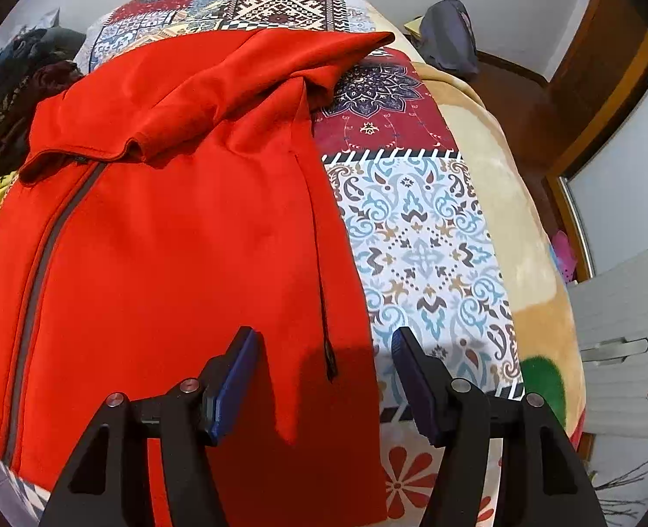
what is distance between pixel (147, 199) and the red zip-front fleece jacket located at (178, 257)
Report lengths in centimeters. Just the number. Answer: 5.2
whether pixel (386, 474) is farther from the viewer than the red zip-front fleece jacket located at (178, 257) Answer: no
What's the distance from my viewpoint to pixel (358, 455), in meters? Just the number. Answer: 0.093
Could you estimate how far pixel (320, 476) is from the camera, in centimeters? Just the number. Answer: 8.8
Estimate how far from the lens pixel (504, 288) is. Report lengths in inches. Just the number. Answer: 4.9
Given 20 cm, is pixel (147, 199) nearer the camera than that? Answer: yes
